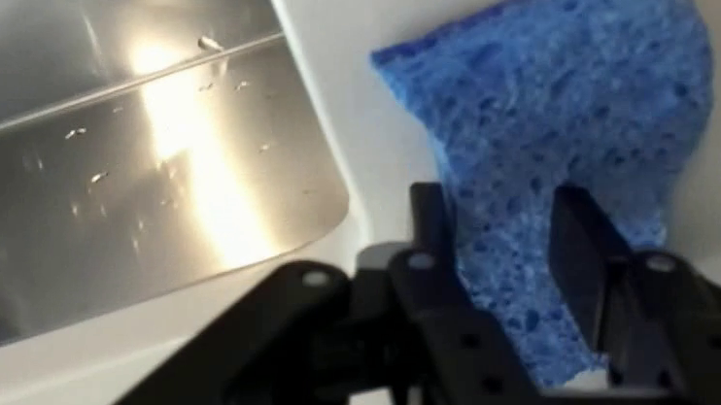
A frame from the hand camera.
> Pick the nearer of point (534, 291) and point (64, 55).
Point (534, 291).
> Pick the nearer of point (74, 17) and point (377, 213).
Point (377, 213).
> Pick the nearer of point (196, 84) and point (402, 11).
Point (402, 11).
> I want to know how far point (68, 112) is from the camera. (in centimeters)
33.2 cm.
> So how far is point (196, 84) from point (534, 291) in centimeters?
21.1 cm.
